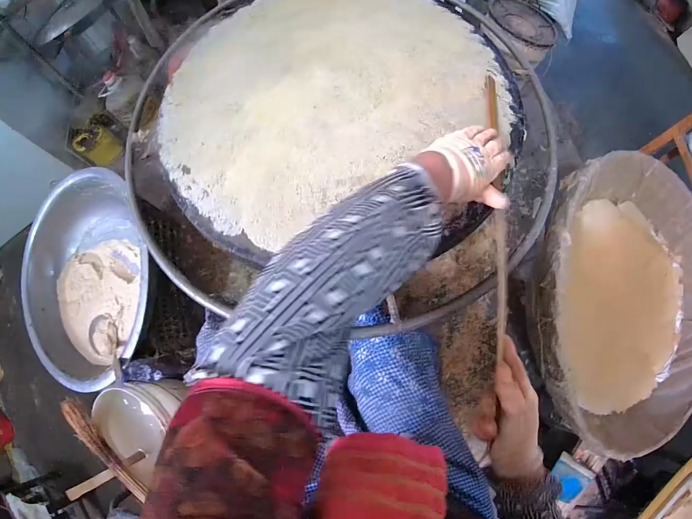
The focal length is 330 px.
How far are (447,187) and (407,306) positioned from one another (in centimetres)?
65.2

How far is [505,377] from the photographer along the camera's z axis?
32.5 cm

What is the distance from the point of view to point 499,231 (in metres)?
0.951

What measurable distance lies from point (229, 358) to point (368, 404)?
340 millimetres

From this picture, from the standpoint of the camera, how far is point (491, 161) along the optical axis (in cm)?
37.8

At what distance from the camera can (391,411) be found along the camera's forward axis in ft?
1.424

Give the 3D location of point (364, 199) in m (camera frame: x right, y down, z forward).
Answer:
(0.015, -0.051, 0.275)

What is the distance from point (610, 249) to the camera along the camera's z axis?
0.637 metres

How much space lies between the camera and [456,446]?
400mm

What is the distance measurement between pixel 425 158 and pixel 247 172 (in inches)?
10.21

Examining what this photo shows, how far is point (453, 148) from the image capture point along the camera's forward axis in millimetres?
352

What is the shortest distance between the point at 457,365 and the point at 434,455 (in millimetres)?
697

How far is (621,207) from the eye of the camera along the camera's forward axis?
0.649 meters

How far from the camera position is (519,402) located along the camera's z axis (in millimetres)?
303

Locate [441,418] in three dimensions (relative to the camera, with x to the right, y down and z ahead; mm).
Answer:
(136, 235, 425)

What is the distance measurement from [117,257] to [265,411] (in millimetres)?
817

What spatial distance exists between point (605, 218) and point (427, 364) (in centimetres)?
62.1

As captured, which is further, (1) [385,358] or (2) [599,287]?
(2) [599,287]

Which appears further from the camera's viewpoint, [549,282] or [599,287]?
[599,287]

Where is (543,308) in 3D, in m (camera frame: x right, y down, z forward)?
(0.371, 0.093, 0.529)

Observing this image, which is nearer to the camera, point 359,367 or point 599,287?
point 359,367
